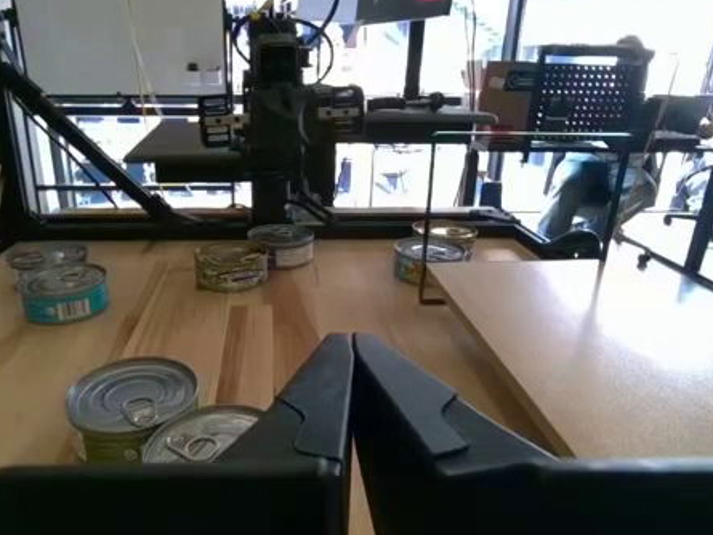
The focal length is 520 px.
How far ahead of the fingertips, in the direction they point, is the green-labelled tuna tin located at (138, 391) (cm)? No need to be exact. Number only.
20
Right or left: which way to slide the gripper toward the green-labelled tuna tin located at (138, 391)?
left
